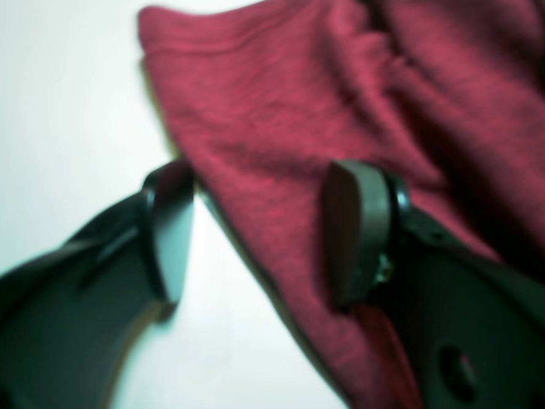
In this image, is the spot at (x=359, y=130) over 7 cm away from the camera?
yes

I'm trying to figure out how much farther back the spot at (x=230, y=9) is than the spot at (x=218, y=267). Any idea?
4.6 cm

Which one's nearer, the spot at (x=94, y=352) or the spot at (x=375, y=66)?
the spot at (x=94, y=352)

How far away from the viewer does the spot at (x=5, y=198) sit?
12.8 cm

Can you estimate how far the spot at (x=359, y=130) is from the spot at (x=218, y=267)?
7.4 cm

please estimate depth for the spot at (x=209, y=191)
12.4 cm

